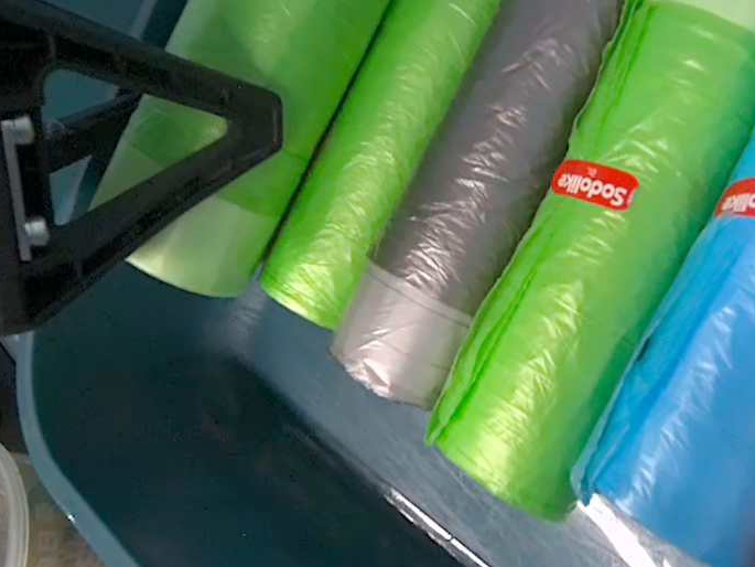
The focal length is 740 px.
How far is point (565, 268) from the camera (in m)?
0.18
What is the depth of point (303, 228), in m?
0.23
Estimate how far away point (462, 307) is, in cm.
19.9
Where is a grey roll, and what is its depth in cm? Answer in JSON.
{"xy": [465, 213], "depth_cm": 19.9}
